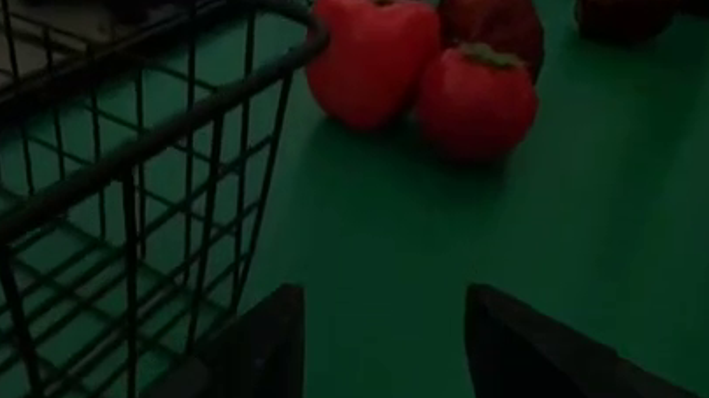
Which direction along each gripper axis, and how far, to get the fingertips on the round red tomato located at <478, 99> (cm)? 6.1 centimetres to the right, 1.2 centimetres up, 20.1 centimetres forward
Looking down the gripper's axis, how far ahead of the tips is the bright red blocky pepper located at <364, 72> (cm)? ~22.8 centimetres
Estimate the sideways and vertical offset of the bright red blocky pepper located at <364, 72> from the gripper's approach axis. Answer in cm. 0.3 centimetres to the right, 2.2 centimetres up
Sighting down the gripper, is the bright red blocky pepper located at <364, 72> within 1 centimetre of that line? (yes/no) no
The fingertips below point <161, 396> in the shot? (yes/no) no
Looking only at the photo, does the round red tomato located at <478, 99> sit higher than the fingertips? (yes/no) yes
